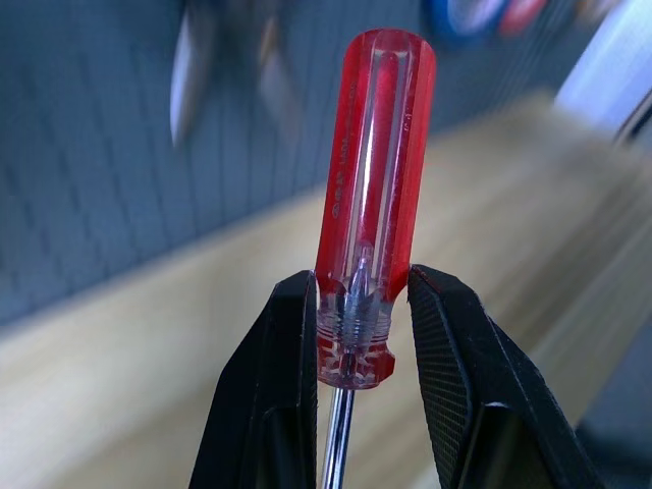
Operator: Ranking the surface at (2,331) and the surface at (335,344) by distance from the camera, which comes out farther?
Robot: the surface at (2,331)
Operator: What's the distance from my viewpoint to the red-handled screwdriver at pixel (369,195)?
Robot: 100 mm
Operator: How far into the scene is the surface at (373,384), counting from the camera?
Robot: 103 mm
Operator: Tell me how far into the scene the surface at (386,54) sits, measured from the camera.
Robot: 99 mm
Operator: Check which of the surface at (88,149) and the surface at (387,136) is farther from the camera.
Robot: the surface at (88,149)
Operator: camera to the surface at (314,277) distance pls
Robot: 102 mm
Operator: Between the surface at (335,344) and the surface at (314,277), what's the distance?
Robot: 18 mm
